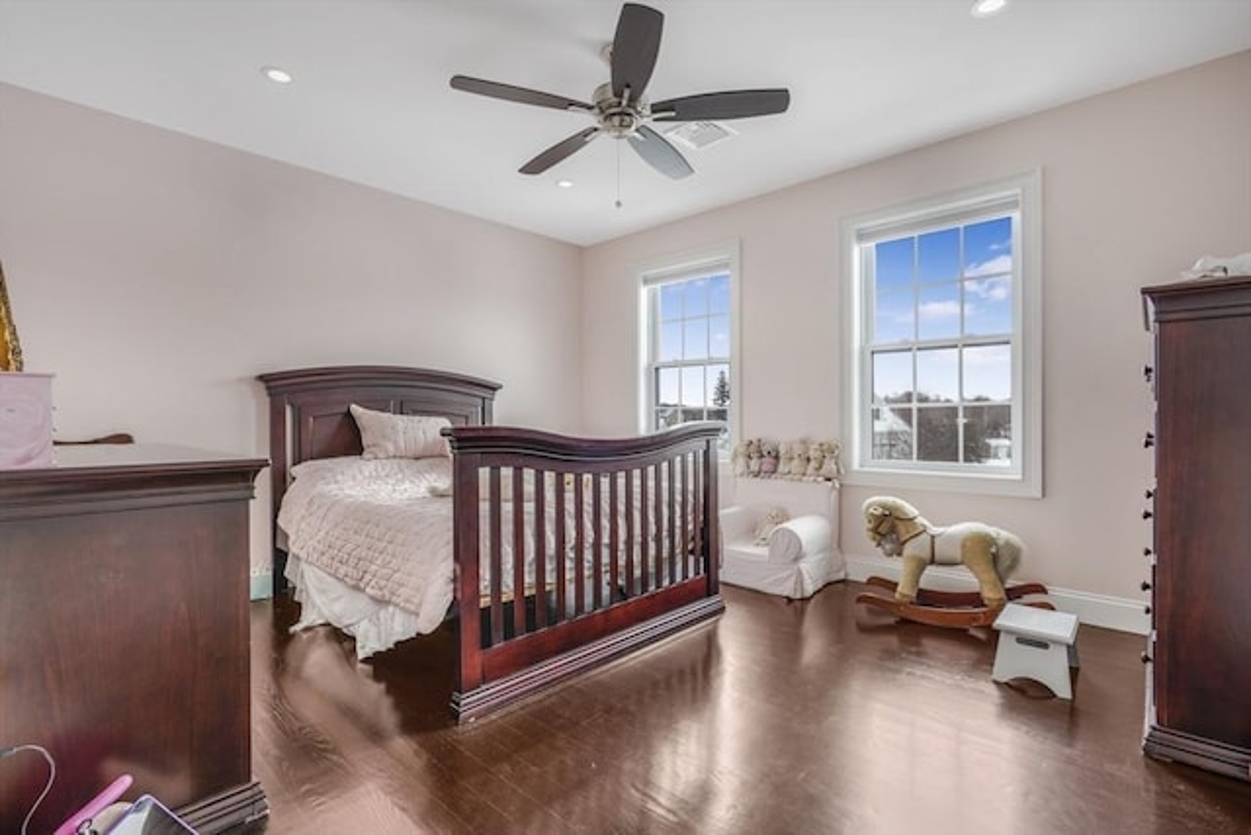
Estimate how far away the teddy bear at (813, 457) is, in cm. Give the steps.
Opposite edges: (817, 441), (813, 479)
True size ≈ 26.5 cm
Size in the image = √((817 - 813)² + (479 - 441)²) = 38 px
Focal length ≈ 600 px
Depth = focal length · true size / size in the image = 600 · 26.5 / 38 = 418.4 cm
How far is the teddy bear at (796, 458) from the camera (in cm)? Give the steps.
Opposite edges: (798, 438), (794, 477)
True size ≈ 27.9 cm
Size in the image = √((798 - 794)² + (477 - 438)²) = 39 px
Depth = focal length · true size / size in the image = 600 · 27.9 / 39 = 429.2 cm
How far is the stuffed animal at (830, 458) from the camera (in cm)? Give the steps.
Opposite edges: (831, 441), (831, 481)
True size ≈ 27.2 cm
Size in the image = 481 - 441 = 40 px
Depth = focal length · true size / size in the image = 600 · 27.2 / 40 = 408.0 cm
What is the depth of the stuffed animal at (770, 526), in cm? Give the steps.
Opposite edges: (787, 510), (756, 543)
True size ≈ 31.4 cm
Size in the image = √((787 - 756)² + (543 - 510)²) = 45 px
Depth = focal length · true size / size in the image = 600 · 31.4 / 45 = 418.7 cm
